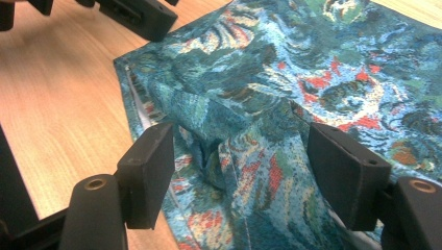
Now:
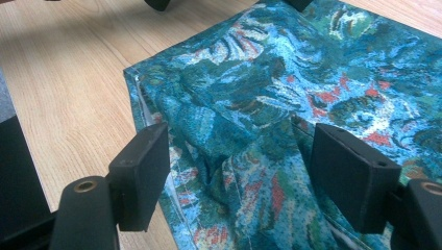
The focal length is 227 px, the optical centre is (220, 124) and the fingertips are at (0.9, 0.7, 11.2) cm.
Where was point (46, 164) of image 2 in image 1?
[27, 157]
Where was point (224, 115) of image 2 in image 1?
[217, 101]
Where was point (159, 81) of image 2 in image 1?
[150, 69]
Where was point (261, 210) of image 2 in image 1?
[257, 191]
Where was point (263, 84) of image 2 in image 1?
[254, 72]
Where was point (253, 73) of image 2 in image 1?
[245, 61]
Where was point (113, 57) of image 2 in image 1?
[96, 49]
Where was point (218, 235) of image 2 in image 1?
[212, 220]
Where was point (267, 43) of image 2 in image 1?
[257, 29]
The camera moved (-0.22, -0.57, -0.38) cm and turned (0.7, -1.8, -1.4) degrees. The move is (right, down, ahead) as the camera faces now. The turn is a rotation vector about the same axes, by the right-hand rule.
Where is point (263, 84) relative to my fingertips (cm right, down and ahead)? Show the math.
In image 1: (254, 72)
Lens distortion: small
With the camera's turn undone = (254, 72) rotated by (-0.7, 1.8, 1.4) degrees = (262, 76)
Parallax in y = 76 − 84 = -8 px, too small to triangulate
Depth ≈ 15.4 cm
Right of the camera = (x − centre x) × depth / focal length = (263 − 220) × 15.4 / 227 = 2.9 cm
Down from the camera = (y − centre y) × depth / focal length = (84 − 124) × 15.4 / 227 = -2.7 cm
From the fingertips = (right, down, depth) − fingertips = (2.9, -2.7, 15.4) − (0.9, 0.7, 11.2) = (2.0, -3.4, 4.2) cm
Between the fingers? no
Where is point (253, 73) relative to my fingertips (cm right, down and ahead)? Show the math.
In image 1: (245, 61)
Lens distortion: small
With the camera's turn undone = (245, 61) rotated by (-0.7, 1.8, 1.4) degrees = (254, 64)
Parallax in y = 64 − 73 = -9 px, too small to triangulate
Depth ≈ 16.0 cm
Right of the camera = (x − centre x) × depth / focal length = (253 − 220) × 16.0 / 227 = 2.3 cm
Down from the camera = (y − centre y) × depth / focal length = (73 − 124) × 16.0 / 227 = -3.6 cm
From the fingertips = (right, down, depth) − fingertips = (2.3, -3.6, 16.0) − (0.9, 0.7, 11.2) = (1.4, -4.3, 4.8) cm
Between the fingers? no
